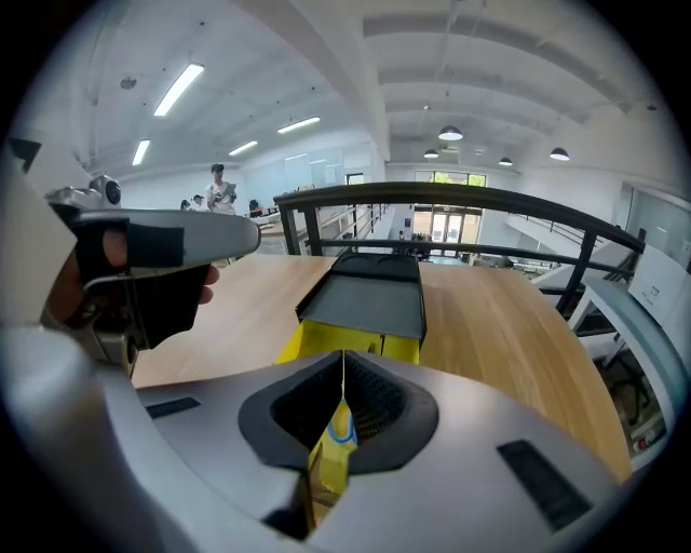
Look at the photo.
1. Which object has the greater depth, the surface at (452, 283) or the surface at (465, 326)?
surface at (452, 283)
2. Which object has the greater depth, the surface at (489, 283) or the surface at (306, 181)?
surface at (306, 181)
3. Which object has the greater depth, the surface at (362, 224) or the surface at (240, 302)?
surface at (362, 224)
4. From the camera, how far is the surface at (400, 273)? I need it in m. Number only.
0.332
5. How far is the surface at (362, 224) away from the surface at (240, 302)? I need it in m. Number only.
2.116
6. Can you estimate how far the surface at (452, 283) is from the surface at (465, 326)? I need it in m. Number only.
0.163
